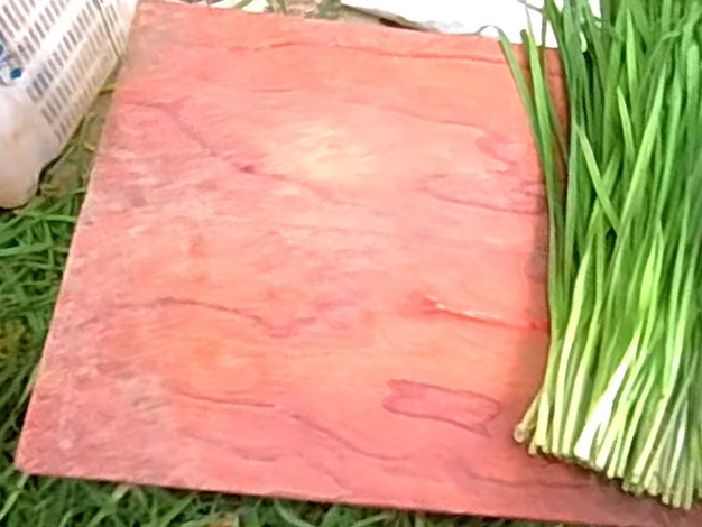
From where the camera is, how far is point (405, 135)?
633 mm

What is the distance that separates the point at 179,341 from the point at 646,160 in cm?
35.0

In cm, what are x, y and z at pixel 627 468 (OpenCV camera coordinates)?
(16.9, 12.5, 49.0)

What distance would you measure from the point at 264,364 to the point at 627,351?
0.240m

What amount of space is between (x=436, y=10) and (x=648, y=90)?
0.548m

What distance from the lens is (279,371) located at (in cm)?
55.7

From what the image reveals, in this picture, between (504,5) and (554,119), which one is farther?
(504,5)

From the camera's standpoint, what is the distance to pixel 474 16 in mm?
1073

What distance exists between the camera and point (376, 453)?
54.0cm

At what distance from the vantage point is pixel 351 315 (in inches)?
22.56

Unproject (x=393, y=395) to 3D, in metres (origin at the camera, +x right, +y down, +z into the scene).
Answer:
(0.029, 0.090, 0.554)

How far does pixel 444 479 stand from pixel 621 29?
37.8 centimetres

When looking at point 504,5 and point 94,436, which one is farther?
point 504,5

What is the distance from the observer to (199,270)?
58.1cm

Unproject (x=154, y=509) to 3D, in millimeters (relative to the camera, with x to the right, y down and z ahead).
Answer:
(-147, 184, 620)

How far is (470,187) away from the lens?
24.30 inches

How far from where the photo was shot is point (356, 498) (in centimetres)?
53.2

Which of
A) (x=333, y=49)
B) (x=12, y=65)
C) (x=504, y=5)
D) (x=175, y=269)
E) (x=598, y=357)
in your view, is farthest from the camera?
(x=504, y=5)

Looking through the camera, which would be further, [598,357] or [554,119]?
[554,119]

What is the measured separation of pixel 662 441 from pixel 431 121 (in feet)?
0.966

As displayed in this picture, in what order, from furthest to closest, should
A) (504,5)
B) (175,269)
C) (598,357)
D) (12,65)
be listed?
(504,5) > (12,65) > (175,269) > (598,357)

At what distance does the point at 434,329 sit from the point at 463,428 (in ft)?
0.235

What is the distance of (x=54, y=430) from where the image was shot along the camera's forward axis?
1.764ft
